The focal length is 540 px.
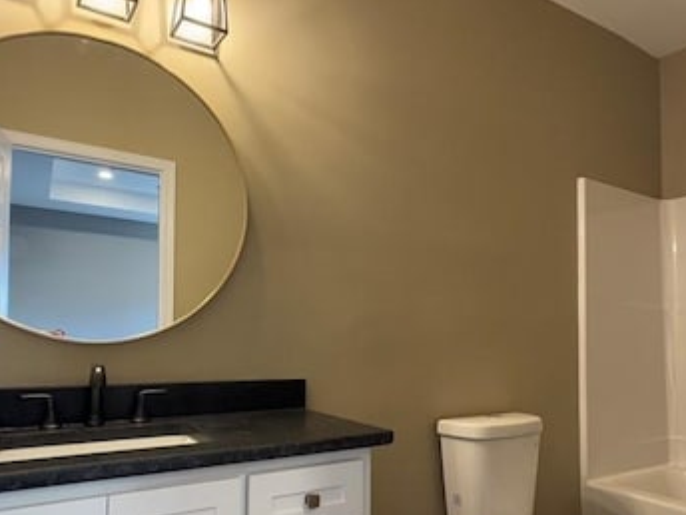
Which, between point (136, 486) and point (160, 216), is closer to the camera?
point (136, 486)

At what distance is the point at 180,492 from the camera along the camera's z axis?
1.00m

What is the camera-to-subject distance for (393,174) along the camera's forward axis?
2.03 meters

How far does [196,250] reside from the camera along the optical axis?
1.60 meters

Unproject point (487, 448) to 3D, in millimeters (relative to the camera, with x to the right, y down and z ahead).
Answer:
(519, 690, 1859)

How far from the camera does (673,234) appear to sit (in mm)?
2906

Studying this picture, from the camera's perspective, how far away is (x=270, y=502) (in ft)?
3.63

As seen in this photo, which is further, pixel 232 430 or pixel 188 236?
pixel 188 236

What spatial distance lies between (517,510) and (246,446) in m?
1.29

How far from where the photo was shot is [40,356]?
1360 mm

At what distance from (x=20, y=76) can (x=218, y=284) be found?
724 mm

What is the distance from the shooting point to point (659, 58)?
3.12 meters

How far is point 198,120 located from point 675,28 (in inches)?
100

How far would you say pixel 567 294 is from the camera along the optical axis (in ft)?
8.10

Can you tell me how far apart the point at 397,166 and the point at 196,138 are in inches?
29.8

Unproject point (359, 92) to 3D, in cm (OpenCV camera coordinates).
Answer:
(6, -58, 200)

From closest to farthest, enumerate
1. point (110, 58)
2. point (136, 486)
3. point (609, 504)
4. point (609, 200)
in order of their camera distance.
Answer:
point (136, 486), point (110, 58), point (609, 504), point (609, 200)

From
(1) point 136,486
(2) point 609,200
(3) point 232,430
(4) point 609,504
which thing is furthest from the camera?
(2) point 609,200

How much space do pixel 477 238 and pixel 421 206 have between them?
31 cm

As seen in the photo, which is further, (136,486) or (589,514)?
(589,514)

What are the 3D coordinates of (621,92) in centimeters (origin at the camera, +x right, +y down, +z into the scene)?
(144, -83, 288)

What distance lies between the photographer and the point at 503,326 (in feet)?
7.31

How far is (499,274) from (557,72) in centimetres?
105
